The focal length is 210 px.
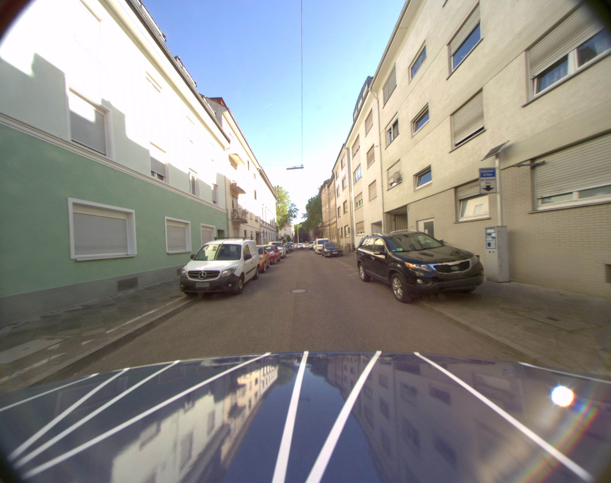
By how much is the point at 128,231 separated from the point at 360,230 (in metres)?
18.9

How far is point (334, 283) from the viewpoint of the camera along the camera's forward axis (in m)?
8.54

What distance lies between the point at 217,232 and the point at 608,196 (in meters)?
16.6

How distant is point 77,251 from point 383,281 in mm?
8545

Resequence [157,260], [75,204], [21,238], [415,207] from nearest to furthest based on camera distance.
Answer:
[21,238], [75,204], [157,260], [415,207]

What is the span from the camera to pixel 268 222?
37.6 metres

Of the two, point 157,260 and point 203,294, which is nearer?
point 203,294

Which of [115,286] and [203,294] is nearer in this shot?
[203,294]

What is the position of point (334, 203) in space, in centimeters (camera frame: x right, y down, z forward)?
(494, -708, 3794)

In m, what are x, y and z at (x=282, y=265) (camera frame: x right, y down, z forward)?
(-1.75, 1.58, 15.86)

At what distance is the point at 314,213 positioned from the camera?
62.6 meters

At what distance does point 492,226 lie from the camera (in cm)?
666

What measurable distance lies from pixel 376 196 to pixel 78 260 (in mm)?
16588

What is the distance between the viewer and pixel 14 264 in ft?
14.9

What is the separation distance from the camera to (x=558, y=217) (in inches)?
193

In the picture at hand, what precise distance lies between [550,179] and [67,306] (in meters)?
12.4

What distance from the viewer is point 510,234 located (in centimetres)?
610

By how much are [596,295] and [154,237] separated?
42.8 ft

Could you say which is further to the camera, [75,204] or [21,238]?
[75,204]

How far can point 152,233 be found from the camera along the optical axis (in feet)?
28.7

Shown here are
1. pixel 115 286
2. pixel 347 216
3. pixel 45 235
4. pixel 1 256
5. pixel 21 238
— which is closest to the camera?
pixel 1 256

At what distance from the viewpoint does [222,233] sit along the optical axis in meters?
16.8

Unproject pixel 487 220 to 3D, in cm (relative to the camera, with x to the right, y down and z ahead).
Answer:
(590, -77, 701)
